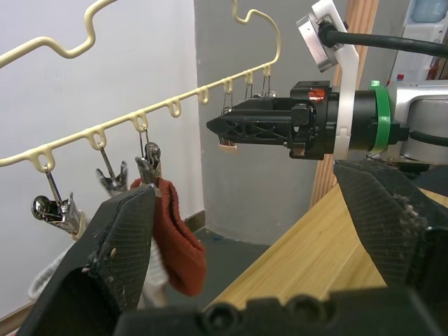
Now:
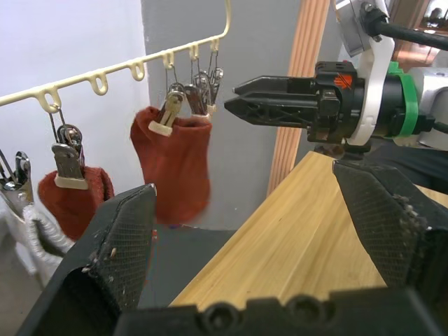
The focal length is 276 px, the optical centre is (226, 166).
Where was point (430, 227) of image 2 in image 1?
on the gripper
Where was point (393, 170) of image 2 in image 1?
on the gripper
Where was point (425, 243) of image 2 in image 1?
on the gripper
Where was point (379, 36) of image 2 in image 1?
moved
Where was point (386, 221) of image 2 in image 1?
on the gripper
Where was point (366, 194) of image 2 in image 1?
on the gripper
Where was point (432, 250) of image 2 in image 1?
on the gripper
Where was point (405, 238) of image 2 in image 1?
on the gripper
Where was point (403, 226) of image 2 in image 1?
on the gripper
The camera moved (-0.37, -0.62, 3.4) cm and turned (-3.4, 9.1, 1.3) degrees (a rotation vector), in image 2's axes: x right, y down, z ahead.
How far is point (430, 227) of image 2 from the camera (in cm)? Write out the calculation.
Same point in image 1: it moves with the camera, so can't triangulate
Estimated depth ~ 6.0 cm
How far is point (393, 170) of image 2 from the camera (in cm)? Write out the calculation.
Same point in image 1: it moves with the camera, so can't triangulate
Estimated depth ~ 8.3 cm
